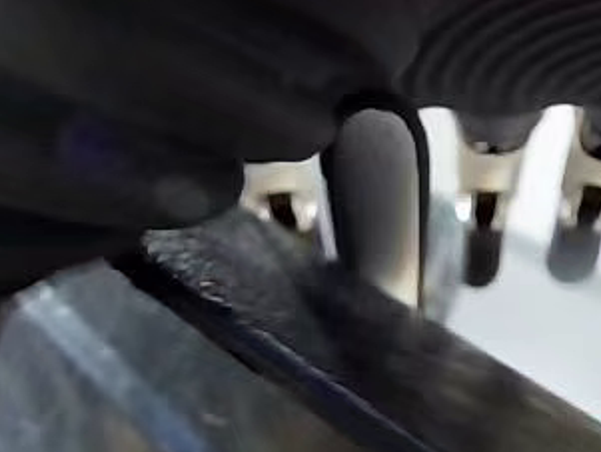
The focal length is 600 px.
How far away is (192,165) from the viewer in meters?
0.056

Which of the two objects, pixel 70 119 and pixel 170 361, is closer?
pixel 70 119

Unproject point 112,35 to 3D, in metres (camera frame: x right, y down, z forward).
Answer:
(-0.013, -0.013, 0.050)

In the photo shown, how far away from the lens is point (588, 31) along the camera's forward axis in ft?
0.265

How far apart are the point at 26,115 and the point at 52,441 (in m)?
0.092

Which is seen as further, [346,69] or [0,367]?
[0,367]

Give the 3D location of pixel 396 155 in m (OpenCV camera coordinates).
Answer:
(0.016, -0.012, 0.103)

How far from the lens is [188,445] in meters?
0.091

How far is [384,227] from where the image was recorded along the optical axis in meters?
0.106

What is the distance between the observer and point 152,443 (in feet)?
0.324

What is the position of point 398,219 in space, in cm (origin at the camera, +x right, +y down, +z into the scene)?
(1.7, -0.1, 10.7)

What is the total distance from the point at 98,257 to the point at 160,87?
0.034m

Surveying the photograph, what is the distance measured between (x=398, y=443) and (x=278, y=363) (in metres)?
0.020

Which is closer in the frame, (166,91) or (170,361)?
(166,91)

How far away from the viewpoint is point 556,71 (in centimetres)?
9.1

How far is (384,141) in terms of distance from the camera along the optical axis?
10.1 cm

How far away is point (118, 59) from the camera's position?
0.050 metres

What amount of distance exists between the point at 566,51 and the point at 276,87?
0.171 feet

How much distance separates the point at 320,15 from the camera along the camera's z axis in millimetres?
57
